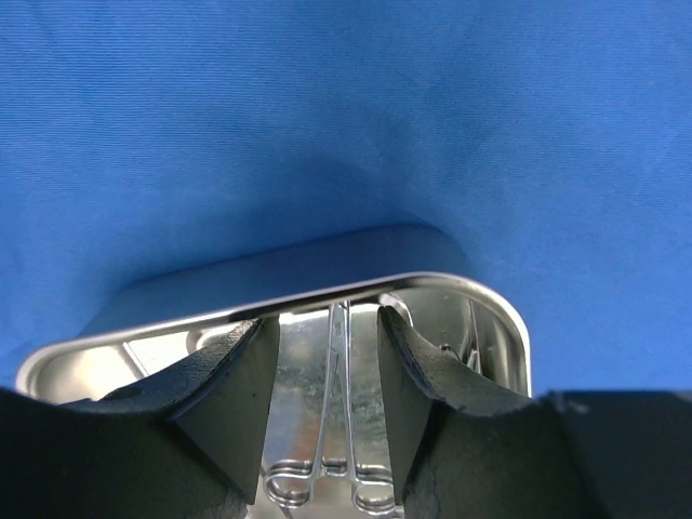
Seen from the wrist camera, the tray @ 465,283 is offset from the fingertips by 1.4 in to the right.
